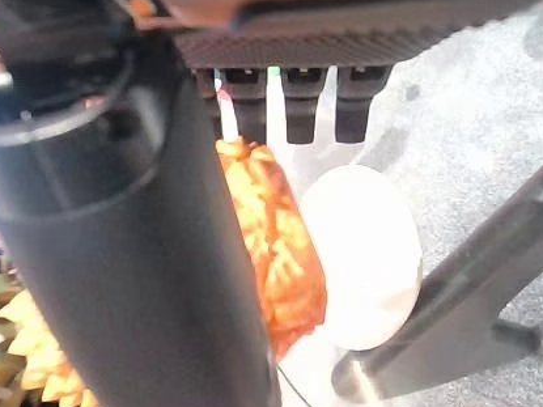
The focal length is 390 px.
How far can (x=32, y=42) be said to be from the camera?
48mm

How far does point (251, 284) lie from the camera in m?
0.077

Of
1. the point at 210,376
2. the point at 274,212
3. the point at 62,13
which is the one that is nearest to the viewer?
the point at 62,13

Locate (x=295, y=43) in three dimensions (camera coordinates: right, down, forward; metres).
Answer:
(0.004, -0.029, 0.070)

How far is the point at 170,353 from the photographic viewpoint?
0.069 m

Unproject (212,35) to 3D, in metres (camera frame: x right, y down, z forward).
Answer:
(-0.009, -0.026, 0.059)

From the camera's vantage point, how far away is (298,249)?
104 mm

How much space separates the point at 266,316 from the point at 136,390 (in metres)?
0.033

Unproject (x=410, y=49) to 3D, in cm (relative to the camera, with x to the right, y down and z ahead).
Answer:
(2.7, -3.1, 7.6)

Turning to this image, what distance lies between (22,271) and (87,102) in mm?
30

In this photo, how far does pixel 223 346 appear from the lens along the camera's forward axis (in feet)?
0.240

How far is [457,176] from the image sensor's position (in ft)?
1.101

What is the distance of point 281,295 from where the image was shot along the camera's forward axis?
10.1cm

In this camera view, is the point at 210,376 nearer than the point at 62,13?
No

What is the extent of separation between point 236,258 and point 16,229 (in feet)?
0.112

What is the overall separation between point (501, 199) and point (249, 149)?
258 millimetres

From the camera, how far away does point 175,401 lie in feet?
0.249

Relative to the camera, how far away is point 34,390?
0.157 m

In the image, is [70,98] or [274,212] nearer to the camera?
[70,98]

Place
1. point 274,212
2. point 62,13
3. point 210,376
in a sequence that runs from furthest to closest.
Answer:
1. point 274,212
2. point 210,376
3. point 62,13

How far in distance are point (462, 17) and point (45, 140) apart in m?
0.059
